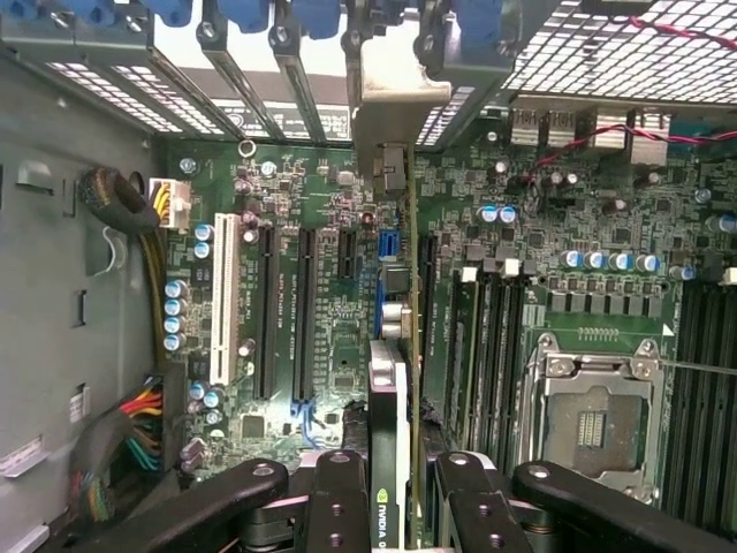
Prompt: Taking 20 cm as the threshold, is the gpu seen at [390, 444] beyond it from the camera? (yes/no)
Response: No

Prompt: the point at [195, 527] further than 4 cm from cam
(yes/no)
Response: Yes

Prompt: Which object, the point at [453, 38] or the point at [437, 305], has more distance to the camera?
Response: The point at [437, 305]

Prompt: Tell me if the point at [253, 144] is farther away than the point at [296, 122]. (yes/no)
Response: Yes

